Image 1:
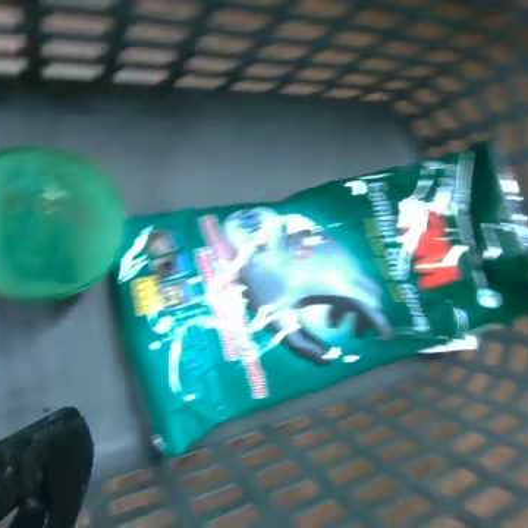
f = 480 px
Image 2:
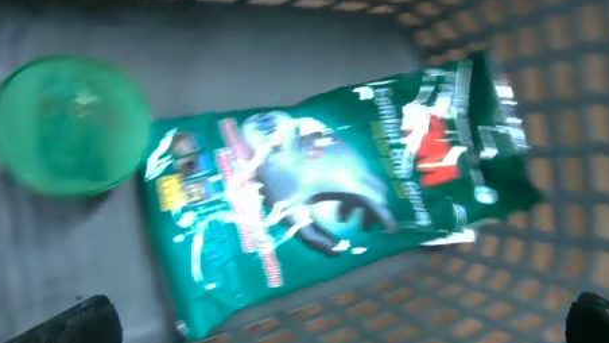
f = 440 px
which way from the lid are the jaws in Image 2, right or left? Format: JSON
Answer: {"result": "right"}
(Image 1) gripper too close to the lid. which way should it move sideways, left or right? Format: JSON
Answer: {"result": "right"}
